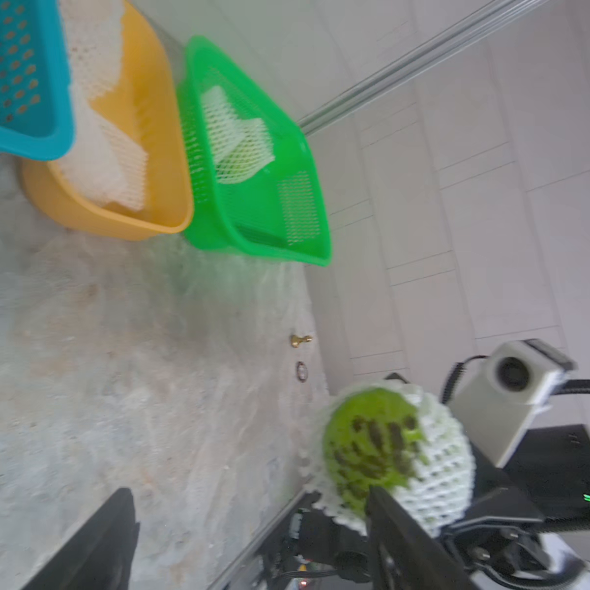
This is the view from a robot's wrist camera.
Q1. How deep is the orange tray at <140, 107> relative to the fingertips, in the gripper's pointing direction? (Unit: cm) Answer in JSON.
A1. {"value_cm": 39.2}

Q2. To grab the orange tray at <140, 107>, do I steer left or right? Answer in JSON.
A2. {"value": "left"}

